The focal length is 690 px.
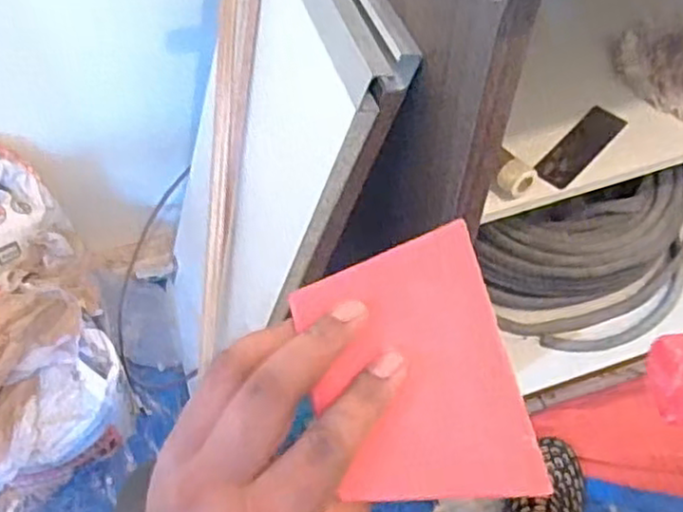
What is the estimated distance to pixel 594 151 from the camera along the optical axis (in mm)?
785

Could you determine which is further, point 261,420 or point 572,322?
point 572,322

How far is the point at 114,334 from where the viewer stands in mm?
1087

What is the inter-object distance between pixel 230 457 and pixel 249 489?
0.01 meters

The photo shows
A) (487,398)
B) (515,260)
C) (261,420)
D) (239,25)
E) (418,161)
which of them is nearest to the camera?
(261,420)

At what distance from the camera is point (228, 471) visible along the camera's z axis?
0.803 ft

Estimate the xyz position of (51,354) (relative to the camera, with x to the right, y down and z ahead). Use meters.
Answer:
(-0.403, 0.138, 0.950)

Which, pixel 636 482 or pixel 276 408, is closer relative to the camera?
pixel 276 408

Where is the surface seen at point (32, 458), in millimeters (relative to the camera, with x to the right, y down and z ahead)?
(-414, 271, 914)

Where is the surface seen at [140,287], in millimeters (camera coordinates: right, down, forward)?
(-334, 52, 1139)

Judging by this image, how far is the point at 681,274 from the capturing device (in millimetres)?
1115

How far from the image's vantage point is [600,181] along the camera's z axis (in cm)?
75.9

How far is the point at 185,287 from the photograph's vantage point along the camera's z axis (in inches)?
44.45

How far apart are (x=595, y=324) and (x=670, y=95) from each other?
387 mm

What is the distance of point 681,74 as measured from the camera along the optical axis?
2.736ft

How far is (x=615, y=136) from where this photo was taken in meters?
0.80

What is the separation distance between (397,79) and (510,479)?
35.9 cm

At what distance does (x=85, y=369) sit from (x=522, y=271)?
25.33 inches

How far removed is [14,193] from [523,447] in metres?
0.91

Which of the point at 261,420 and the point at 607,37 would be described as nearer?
the point at 261,420

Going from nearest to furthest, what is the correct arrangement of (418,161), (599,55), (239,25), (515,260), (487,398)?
(487,398) → (418,161) → (239,25) → (599,55) → (515,260)

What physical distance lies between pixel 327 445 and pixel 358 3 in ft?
1.39

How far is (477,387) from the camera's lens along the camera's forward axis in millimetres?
284
